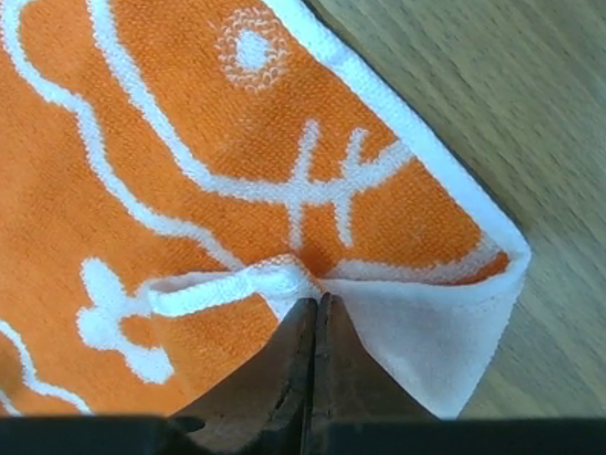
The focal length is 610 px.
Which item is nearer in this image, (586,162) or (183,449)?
(183,449)

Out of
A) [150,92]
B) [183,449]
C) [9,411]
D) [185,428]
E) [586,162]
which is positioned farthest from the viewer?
[9,411]

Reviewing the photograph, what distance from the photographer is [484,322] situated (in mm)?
148

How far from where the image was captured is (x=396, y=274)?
6.05 inches

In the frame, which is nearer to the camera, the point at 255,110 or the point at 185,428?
the point at 185,428

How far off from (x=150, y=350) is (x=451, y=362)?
0.100 metres

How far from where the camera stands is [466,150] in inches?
5.40

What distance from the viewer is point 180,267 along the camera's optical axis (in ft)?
0.587

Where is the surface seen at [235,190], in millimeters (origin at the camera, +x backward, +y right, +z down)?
(-159, -17, -10)

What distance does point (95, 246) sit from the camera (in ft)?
0.618

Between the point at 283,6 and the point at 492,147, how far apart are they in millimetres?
56

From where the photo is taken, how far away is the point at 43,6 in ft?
0.513

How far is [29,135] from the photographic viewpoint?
177 millimetres

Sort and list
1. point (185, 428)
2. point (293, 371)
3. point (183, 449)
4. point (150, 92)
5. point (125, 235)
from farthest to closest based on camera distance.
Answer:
point (125, 235) > point (150, 92) > point (293, 371) > point (185, 428) > point (183, 449)

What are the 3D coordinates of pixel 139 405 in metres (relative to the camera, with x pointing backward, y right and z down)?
(-0.219, -0.058, 0.064)

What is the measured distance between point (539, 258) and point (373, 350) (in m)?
0.051

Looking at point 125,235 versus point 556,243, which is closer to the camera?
point 556,243

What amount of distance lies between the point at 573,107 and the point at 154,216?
0.369 feet

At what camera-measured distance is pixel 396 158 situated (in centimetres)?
14.1

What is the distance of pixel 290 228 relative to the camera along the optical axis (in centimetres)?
16.0

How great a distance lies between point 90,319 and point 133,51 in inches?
3.72

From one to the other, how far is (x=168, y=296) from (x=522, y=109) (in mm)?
111

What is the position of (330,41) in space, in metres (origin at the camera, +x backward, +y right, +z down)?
(-0.134, 0.006, -0.041)
